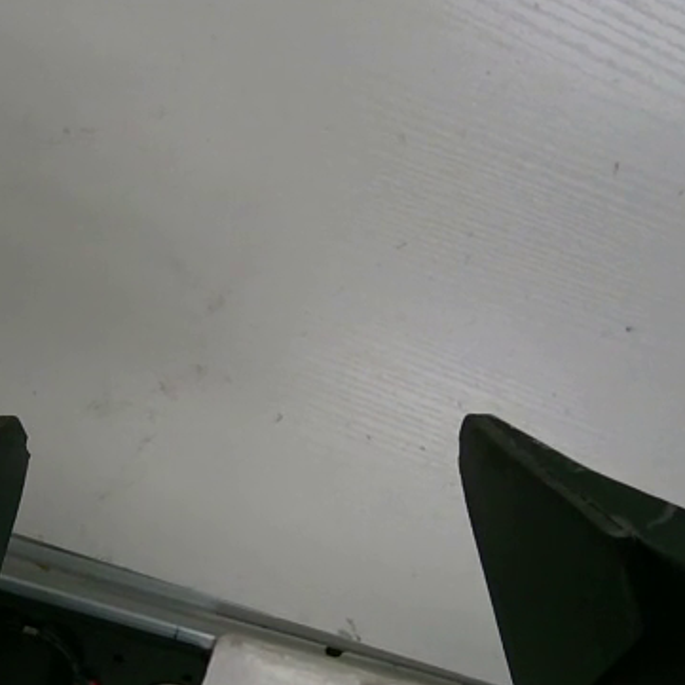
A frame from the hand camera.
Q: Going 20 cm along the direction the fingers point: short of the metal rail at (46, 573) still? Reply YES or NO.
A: NO
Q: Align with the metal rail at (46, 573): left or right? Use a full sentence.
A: Relative to the end effector, the metal rail at (46, 573) falls on the left.
